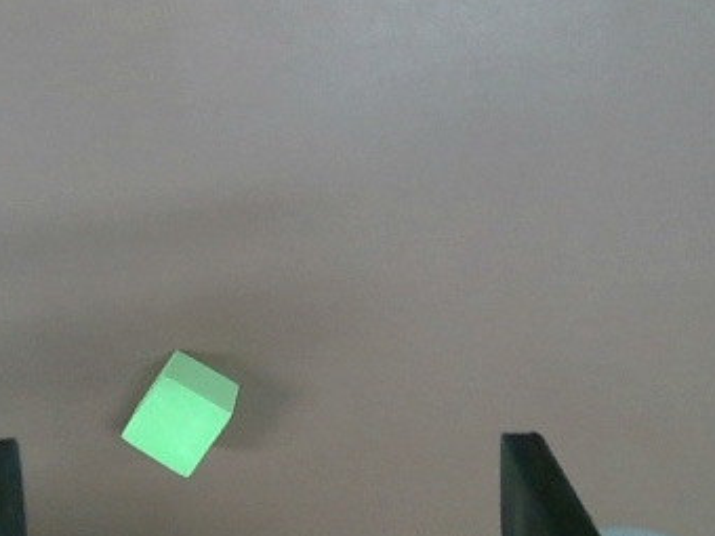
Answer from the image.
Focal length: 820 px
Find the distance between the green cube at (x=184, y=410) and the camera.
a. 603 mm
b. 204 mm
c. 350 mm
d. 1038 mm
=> a
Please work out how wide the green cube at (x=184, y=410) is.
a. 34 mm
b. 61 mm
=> b
